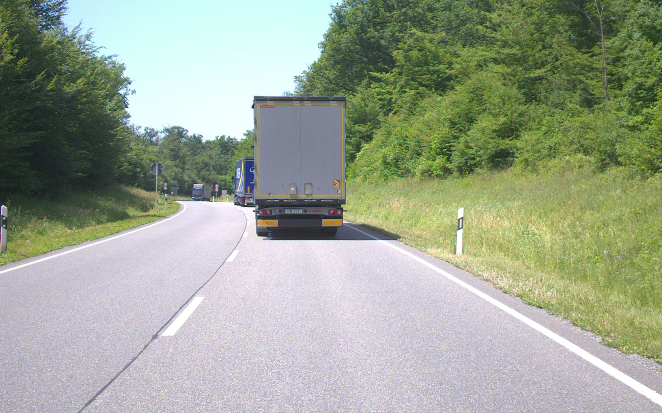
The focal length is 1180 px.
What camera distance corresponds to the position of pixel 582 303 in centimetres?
1558

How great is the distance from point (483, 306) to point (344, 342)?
13.0 ft

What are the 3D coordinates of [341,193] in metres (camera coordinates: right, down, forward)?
(0.36, -0.23, 32.02)

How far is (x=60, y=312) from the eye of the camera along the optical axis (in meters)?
14.2

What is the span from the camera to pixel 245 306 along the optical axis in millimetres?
14761

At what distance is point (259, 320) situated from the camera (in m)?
13.3

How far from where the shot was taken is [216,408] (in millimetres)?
8117

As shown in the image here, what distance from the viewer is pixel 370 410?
8015mm

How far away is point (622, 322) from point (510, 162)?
48.2 meters

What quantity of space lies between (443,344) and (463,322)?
185 centimetres

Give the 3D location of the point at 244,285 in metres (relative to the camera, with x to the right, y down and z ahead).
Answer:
(-1.26, 1.24, 17.65)

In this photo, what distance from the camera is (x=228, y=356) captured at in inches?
415

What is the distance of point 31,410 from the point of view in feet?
26.2

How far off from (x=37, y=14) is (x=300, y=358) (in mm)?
47507

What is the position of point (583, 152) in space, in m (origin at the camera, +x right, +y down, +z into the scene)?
(10.08, -1.94, 46.76)

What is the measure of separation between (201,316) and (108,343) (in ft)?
8.17

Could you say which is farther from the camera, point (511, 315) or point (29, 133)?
point (29, 133)

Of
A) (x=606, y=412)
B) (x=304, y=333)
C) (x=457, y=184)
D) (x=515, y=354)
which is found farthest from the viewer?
(x=457, y=184)

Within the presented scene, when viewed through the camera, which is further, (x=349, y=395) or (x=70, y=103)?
(x=70, y=103)

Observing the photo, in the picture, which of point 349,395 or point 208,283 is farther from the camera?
point 208,283

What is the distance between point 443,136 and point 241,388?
198 feet

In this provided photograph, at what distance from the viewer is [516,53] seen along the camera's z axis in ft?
251

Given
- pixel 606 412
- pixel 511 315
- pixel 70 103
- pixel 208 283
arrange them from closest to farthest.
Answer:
pixel 606 412 → pixel 511 315 → pixel 208 283 → pixel 70 103
